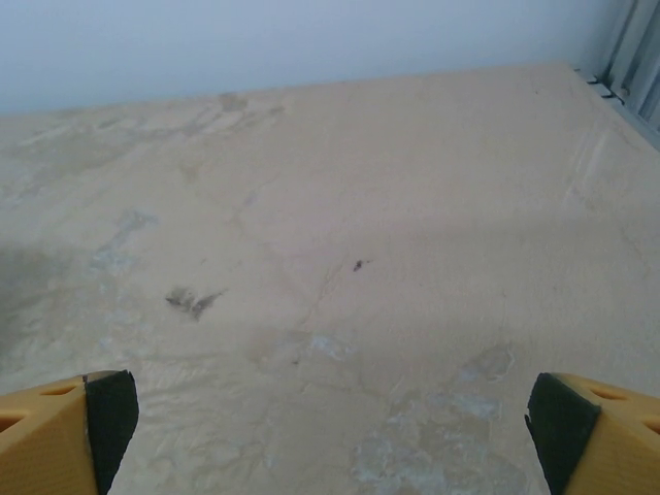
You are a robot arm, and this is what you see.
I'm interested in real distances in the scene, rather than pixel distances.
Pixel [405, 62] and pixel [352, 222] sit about 10.6in from each other.
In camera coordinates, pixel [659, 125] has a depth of 14.7in.
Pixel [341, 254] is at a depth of 9.7in.
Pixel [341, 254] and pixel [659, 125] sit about 13.6in from each other.
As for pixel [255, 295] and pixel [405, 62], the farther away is pixel [405, 62].
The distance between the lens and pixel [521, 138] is 12.4in.
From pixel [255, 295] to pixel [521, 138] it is 9.4in.
